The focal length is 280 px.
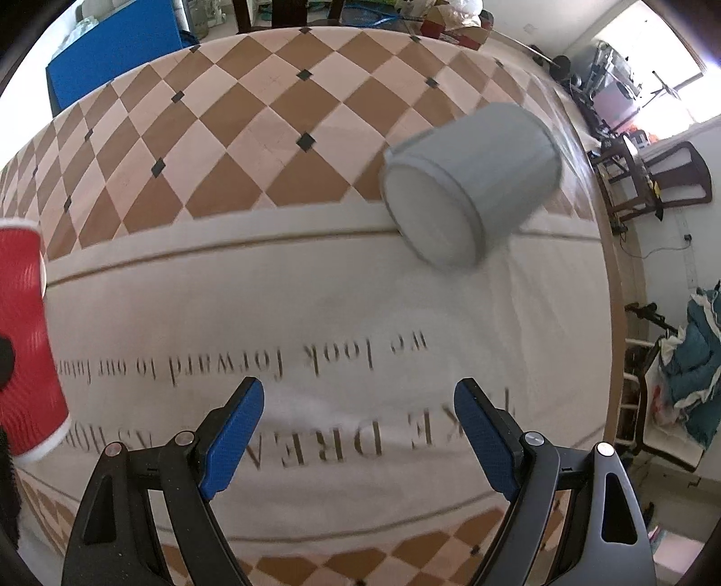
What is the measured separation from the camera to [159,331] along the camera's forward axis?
0.502ft

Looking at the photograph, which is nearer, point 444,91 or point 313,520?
point 313,520

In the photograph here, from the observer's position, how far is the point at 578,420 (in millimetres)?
209

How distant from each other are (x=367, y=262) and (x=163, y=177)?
0.170m

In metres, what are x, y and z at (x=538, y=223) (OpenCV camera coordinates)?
(0.164, -0.076, 0.207)

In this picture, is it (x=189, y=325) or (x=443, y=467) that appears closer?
(x=189, y=325)

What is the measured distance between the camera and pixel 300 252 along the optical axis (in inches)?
6.77

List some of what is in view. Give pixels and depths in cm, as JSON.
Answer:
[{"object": "grey mug", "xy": [469, 185], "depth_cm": 10.8}]

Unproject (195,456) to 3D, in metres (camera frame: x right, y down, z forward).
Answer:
(-0.048, 0.044, 0.063)

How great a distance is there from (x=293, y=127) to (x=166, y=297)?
0.153m

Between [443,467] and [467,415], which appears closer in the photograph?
[467,415]

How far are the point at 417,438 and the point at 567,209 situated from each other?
0.874 ft

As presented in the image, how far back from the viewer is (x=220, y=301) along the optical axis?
0.162 metres

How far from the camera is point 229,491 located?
15.3 centimetres

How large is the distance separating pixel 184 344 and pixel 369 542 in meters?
0.209

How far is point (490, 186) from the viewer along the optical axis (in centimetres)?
11.1

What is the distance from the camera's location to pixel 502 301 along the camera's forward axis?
0.195 metres

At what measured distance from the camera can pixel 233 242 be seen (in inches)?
6.49
